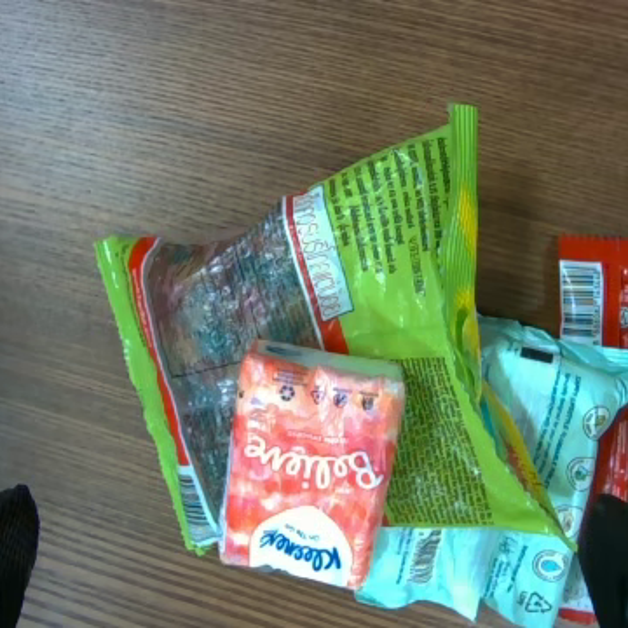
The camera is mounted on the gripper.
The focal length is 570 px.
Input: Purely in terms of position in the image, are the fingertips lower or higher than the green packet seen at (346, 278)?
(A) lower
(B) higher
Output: A
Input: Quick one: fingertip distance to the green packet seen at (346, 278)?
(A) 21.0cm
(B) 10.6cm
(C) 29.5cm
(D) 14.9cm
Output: B
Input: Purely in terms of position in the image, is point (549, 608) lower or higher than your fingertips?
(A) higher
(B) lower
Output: B
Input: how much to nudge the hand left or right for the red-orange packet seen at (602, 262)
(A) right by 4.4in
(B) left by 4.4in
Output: A
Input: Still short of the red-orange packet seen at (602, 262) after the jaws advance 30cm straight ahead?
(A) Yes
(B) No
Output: B
